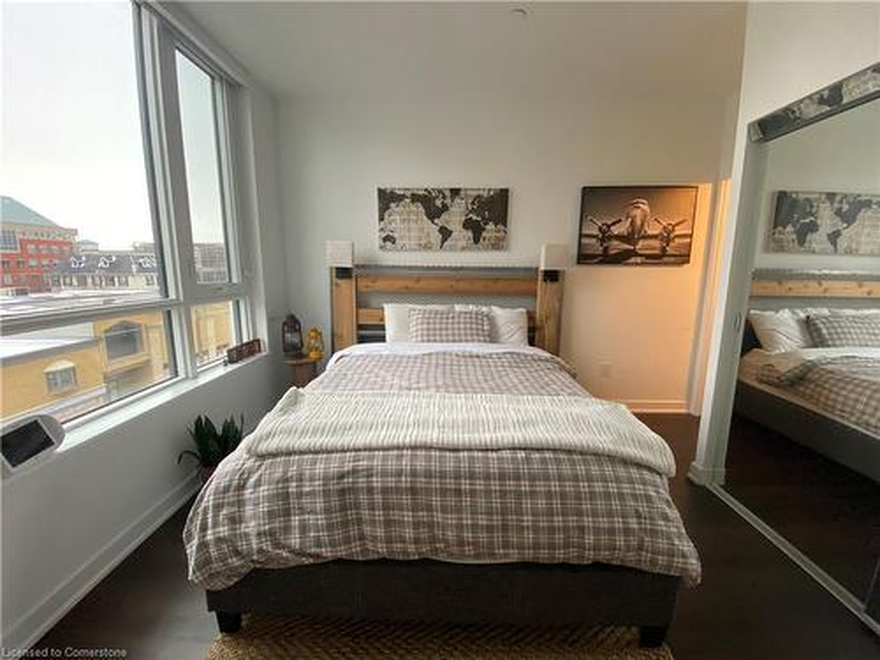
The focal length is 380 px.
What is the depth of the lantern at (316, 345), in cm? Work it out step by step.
Edge pixels: (315, 327), (315, 360)
Physical size ~ 27.6 cm
Size in pixels = 360 - 327 = 33 px
Distance from the camera = focal length * physical size / size in pixels = 380 * 27.6 / 33 = 317.8 cm
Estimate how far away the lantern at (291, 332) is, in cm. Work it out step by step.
Edge pixels: (290, 312), (294, 357)
Physical size ~ 36.1 cm
Size in pixels = sqrt((294 - 290)**2 + (357 - 312)**2) = 45 px
Distance from the camera = focal length * physical size / size in pixels = 380 * 36.1 / 45 = 304.8 cm
